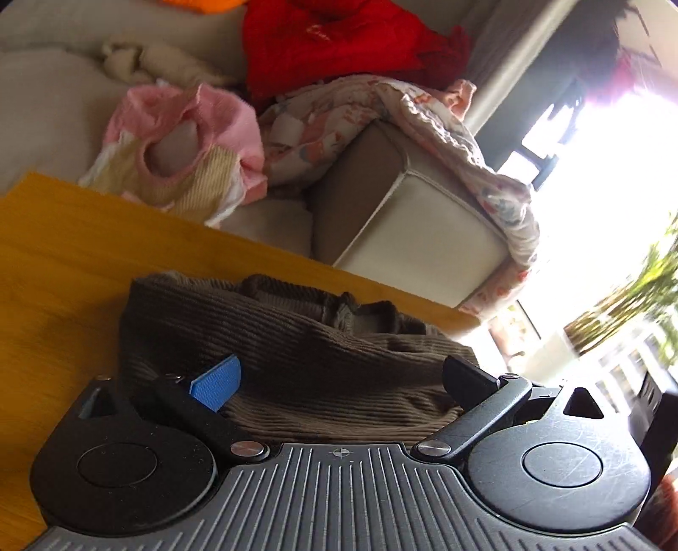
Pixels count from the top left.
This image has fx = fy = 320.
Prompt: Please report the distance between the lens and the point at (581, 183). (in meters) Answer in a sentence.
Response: Measured from the camera, the point at (581, 183) is 1.882m away.

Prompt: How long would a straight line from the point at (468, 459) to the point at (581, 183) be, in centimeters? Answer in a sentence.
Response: The point at (468, 459) and the point at (581, 183) sit about 273.9cm from each other.

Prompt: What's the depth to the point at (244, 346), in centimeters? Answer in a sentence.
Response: From the lens, the point at (244, 346) is about 14.4cm away.

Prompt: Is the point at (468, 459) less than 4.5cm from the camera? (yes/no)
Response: no

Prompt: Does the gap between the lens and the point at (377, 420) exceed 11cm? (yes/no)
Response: yes

